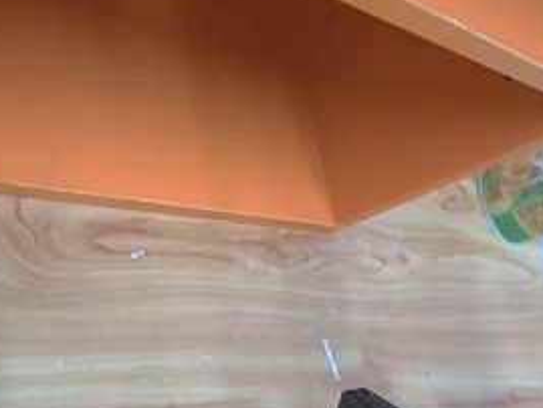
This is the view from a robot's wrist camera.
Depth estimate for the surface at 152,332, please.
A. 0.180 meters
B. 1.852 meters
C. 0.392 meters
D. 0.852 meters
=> C
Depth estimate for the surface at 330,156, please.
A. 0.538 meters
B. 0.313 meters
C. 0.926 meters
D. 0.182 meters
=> A
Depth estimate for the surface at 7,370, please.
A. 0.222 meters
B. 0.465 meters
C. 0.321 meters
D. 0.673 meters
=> C
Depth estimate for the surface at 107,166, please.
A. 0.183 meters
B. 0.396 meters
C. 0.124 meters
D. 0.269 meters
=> B
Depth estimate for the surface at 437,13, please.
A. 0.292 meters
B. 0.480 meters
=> A
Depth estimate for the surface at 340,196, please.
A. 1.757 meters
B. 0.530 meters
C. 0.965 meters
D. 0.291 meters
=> B
